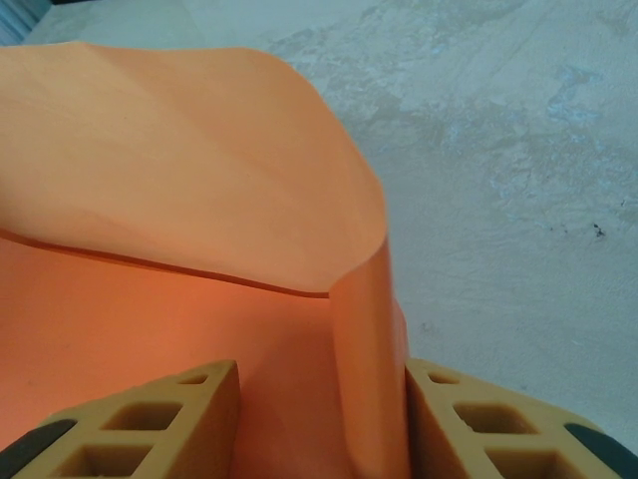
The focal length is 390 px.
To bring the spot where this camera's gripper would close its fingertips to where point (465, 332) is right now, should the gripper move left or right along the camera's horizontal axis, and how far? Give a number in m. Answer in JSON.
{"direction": "right", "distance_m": 0.087}

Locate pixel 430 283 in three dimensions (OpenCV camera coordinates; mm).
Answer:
(72, 30, 249)

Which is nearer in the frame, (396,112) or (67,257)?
(67,257)

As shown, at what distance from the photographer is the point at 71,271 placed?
0.418ft

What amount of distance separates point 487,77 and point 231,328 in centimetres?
30.7

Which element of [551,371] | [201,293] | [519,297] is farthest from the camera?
[519,297]

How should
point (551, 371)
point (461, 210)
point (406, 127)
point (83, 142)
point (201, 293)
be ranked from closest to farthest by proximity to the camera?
point (83, 142) < point (201, 293) < point (551, 371) < point (461, 210) < point (406, 127)

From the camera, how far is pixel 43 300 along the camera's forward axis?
0.12 meters

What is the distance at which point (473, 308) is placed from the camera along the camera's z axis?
9.24 inches

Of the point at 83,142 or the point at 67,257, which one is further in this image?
the point at 67,257

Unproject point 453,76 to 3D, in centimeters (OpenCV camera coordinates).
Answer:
(11.4, -13.5, 32.7)

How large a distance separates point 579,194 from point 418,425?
23.7 centimetres

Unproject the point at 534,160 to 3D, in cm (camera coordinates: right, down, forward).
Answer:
(15.1, -5.3, 27.0)

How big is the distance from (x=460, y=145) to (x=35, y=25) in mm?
713

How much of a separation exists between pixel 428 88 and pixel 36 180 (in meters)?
0.30

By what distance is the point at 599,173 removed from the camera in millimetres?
253

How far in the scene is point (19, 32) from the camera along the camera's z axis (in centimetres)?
62.3

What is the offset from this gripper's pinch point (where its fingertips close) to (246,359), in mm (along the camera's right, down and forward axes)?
(-18, -3, 6)

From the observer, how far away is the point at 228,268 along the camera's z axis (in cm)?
10.8

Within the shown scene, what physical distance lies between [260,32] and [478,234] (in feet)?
1.10

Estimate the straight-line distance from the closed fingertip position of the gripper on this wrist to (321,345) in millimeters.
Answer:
8

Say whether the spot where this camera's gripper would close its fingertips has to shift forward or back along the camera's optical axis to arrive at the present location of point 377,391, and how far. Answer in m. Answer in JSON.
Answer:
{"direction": "back", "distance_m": 0.019}

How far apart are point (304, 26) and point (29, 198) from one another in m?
0.39

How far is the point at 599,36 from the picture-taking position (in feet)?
1.00

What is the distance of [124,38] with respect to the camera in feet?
1.71

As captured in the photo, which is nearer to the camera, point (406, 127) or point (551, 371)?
point (551, 371)

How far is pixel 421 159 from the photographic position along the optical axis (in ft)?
0.97
